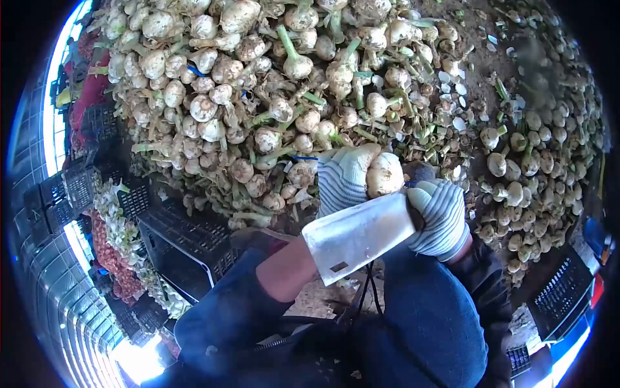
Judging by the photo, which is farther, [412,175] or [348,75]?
[412,175]

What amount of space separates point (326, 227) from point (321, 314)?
0.78 meters

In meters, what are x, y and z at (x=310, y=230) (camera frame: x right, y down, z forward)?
(-0.004, 0.023, 0.151)

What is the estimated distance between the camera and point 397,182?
0.20 m

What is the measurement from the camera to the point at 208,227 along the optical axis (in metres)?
0.64

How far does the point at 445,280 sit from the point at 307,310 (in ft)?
2.40

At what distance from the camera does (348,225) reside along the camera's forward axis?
16.7cm

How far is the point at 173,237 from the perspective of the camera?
522mm

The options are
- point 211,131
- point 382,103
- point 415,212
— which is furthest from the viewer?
point 382,103

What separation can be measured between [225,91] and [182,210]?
2.018ft

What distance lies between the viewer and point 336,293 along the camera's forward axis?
694 millimetres

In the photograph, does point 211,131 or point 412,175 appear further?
point 412,175

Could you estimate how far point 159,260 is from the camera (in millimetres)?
683

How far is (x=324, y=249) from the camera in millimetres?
152

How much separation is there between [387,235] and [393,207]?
3.2cm

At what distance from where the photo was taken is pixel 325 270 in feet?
0.49

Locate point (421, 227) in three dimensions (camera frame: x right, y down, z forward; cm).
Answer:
(12.2, 3.1, 20.6)

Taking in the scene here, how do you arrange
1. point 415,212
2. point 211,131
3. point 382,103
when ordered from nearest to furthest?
1. point 415,212
2. point 211,131
3. point 382,103

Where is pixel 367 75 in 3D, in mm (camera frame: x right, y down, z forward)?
(111, -270, 357)

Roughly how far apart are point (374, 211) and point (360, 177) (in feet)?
0.12

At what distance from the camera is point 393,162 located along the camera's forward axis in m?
0.20

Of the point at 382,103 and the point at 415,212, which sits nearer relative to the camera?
the point at 415,212

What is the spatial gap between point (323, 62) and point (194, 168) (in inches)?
16.29
